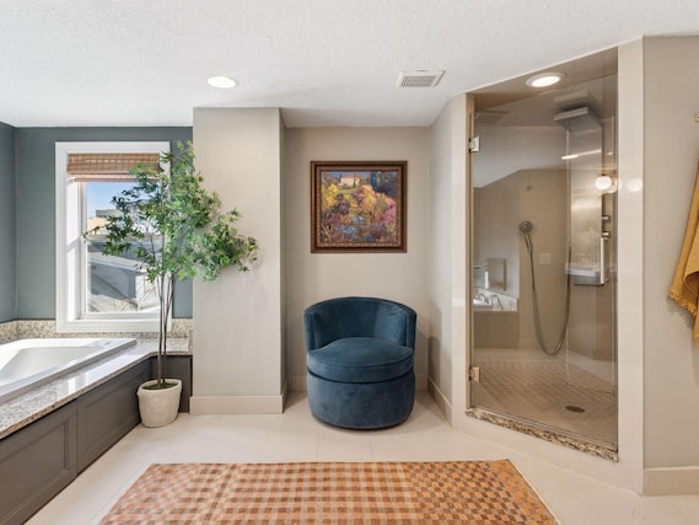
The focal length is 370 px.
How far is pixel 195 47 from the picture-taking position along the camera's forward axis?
190 cm

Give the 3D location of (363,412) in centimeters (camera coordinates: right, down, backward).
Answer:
(9, 99, -247)

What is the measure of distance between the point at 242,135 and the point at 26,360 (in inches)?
92.1

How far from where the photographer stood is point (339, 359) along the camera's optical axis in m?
2.53

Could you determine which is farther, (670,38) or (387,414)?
(387,414)

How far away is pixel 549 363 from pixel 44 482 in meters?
3.10

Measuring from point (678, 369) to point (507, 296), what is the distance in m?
1.02

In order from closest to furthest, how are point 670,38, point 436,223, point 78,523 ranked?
1. point 78,523
2. point 670,38
3. point 436,223

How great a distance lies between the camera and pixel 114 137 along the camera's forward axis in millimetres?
3121

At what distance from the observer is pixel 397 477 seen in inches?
78.4

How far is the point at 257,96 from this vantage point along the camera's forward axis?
254 centimetres

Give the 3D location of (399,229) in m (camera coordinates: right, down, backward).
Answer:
(0.44, -0.29, -3.30)

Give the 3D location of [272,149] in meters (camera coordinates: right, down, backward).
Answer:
(-0.58, -0.84, -2.75)

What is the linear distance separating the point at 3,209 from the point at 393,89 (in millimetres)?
3250

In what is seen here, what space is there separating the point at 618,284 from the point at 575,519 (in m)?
1.15

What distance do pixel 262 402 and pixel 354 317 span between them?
0.97 meters

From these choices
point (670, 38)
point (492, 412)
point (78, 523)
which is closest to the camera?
point (78, 523)

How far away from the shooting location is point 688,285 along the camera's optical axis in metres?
1.89

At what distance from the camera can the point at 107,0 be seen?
1.54 metres

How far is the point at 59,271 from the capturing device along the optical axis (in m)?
3.07

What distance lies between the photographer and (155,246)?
320cm

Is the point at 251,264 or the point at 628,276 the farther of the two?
the point at 251,264

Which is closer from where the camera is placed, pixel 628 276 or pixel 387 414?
pixel 628 276
